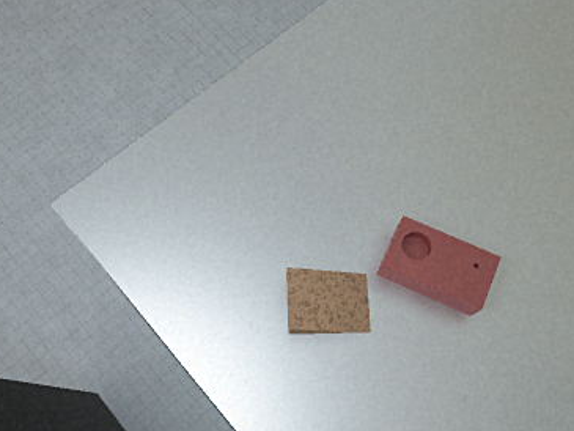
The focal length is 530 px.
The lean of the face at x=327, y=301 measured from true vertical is 69 degrees.
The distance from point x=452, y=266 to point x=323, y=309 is 5 inches.
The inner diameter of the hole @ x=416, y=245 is 1 inch.
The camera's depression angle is 68 degrees.
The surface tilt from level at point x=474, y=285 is 0 degrees.
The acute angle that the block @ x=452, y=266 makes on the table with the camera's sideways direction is 25 degrees.
